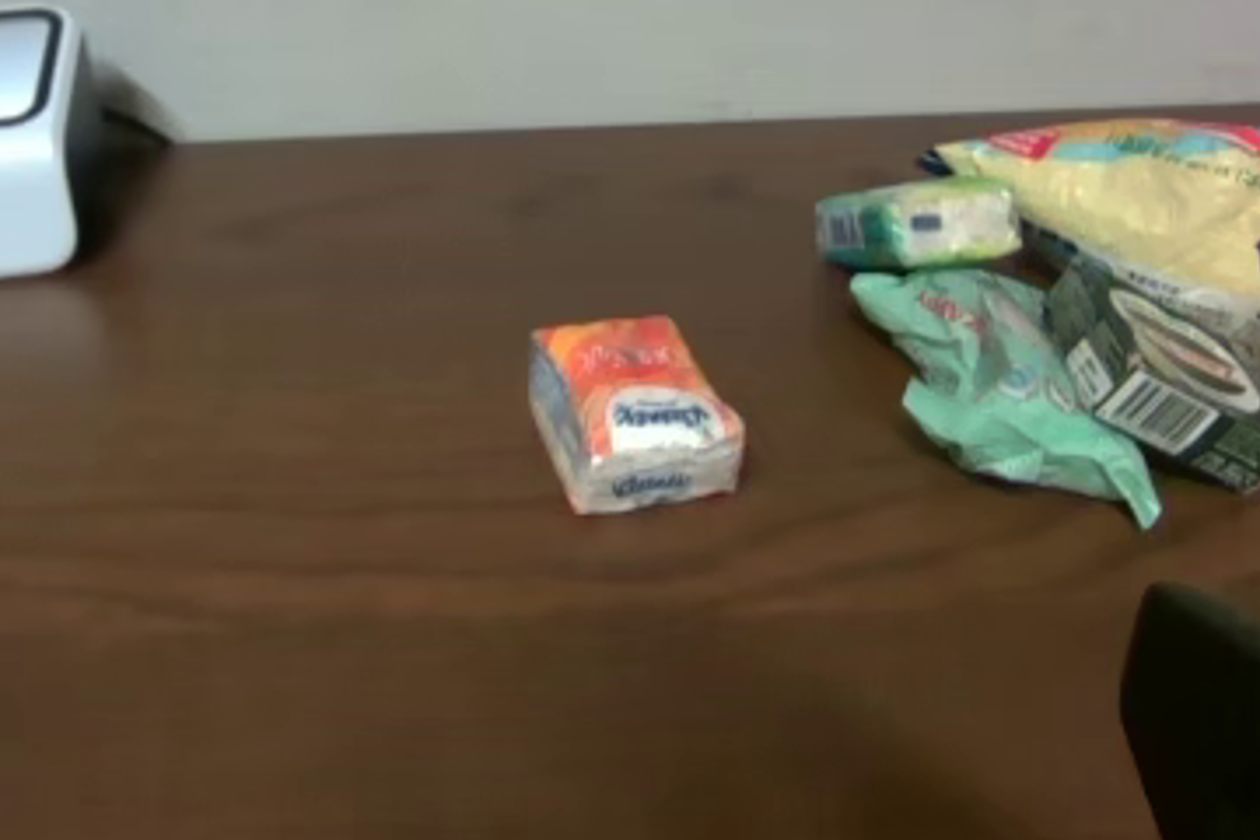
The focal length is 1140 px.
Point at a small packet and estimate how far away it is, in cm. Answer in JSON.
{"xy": [642, 428], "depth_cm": 35.2}
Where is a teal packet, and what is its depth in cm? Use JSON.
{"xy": [992, 404], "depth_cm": 36.5}
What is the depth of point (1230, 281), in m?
0.38
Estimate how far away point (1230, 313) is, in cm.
37.8
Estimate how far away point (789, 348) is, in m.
0.43
